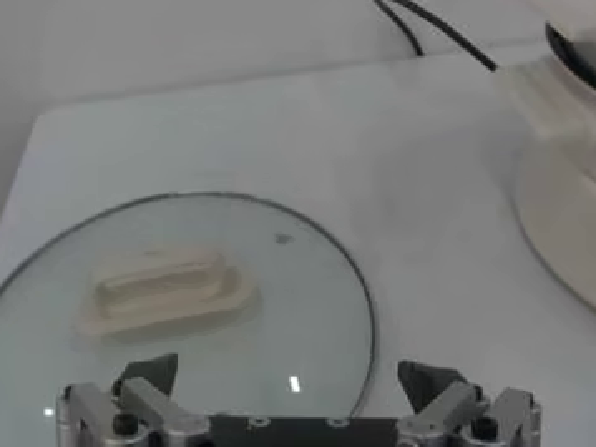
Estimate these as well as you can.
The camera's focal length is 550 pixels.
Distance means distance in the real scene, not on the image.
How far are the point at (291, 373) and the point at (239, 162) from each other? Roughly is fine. around 24 cm
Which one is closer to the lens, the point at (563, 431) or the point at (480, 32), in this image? the point at (563, 431)
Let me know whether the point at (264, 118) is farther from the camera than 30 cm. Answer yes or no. yes
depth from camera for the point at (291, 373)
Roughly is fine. around 34 cm
